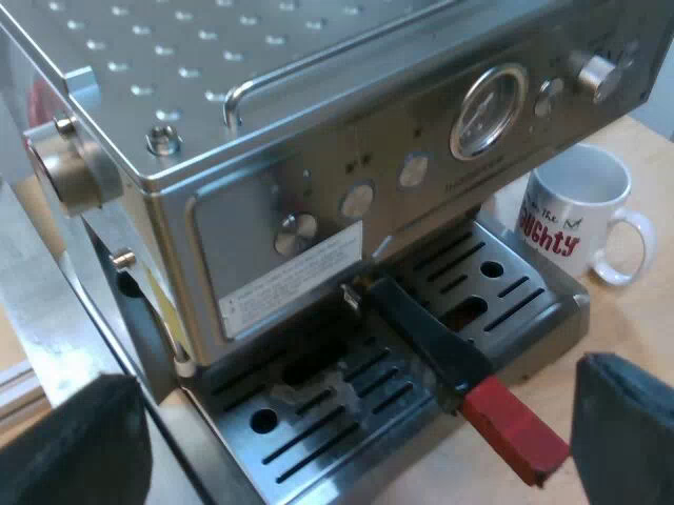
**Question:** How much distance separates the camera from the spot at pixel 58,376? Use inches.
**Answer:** 18.0 inches, roughly.

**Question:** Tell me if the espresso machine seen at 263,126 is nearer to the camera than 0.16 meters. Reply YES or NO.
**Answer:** NO.

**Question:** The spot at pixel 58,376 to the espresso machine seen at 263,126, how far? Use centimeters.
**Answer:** It comes to 33.2 centimeters.

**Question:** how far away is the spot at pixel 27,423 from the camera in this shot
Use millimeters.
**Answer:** Depth: 489 millimeters.

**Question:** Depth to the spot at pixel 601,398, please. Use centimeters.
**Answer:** 10.7 centimeters or so.

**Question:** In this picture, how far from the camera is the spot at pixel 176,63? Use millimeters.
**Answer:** That's 224 millimeters.

